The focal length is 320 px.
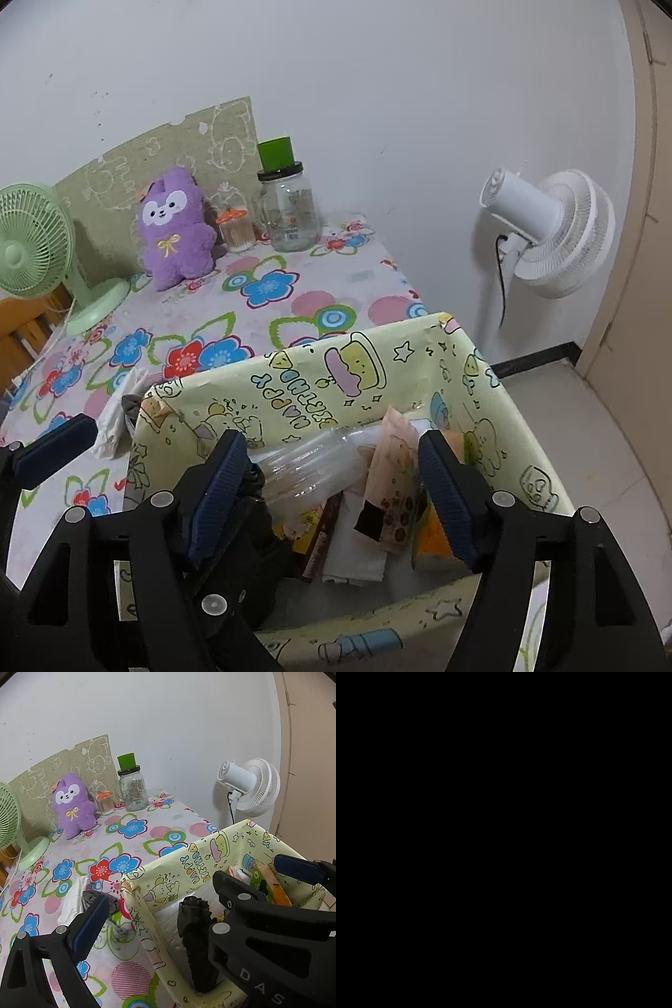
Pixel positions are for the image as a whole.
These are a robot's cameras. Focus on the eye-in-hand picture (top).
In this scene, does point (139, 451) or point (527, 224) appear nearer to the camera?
point (139, 451)

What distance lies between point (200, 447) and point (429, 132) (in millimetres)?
654

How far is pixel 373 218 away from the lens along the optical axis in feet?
2.089

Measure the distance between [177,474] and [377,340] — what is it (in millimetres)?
144

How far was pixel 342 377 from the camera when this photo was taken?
0.189 meters

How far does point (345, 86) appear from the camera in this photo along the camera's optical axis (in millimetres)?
454

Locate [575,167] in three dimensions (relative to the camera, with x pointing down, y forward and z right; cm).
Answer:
(-46.1, 57.6, 63.4)

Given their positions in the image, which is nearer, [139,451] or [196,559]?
[196,559]

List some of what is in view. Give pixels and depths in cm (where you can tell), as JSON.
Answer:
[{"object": "clear plastic bottle", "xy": [314, 464]}, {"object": "box", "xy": [308, 372], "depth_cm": 18.3}]

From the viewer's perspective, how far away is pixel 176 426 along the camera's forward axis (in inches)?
6.97

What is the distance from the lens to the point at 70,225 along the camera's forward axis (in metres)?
0.357

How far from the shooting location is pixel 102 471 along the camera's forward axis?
0.234m

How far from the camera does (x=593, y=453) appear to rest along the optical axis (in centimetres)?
78.5

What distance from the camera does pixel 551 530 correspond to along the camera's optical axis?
5.9 cm

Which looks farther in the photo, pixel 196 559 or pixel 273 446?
pixel 273 446

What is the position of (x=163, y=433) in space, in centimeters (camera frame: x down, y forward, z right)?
(5.7, 16.4, -10.3)

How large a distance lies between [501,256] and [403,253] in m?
0.223

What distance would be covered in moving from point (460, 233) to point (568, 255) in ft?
0.965
